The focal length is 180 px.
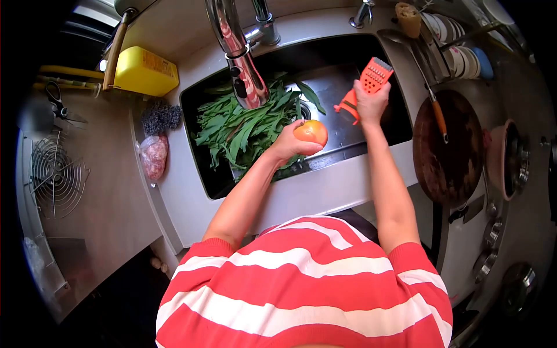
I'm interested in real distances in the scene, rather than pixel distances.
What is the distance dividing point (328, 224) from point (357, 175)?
0.176 metres

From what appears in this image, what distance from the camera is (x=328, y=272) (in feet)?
0.698

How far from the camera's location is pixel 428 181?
14.92 inches

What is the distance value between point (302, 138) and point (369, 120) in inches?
5.75

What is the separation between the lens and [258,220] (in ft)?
1.518

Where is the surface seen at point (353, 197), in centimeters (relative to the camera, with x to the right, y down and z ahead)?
(16.9, 4.2, 44.2)

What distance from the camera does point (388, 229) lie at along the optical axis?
0.286m

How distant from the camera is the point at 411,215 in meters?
0.277

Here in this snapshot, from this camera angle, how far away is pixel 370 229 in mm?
417

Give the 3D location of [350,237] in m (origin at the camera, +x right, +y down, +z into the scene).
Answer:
(0.117, 0.107, 0.315)

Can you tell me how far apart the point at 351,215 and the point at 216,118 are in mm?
489

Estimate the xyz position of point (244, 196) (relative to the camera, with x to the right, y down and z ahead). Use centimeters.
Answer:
(-8.6, 3.0, 34.3)

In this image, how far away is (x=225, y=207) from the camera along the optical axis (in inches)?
13.30

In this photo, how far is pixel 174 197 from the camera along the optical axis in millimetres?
470

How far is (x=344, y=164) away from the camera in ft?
1.405

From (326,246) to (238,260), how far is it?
0.448 ft
